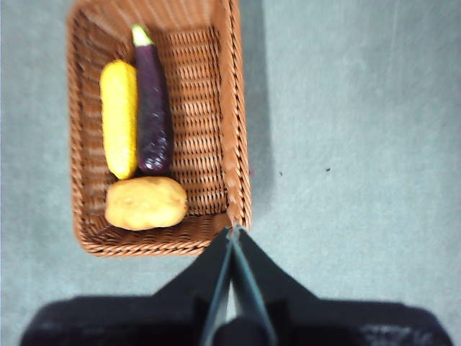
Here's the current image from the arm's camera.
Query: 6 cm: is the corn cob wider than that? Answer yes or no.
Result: no
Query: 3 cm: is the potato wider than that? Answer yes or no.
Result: yes
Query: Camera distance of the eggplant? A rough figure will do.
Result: about 35 cm
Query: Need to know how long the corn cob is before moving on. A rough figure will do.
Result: about 13 cm
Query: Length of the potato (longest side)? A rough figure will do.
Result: about 8 cm
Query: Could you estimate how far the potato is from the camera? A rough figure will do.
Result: about 32 cm
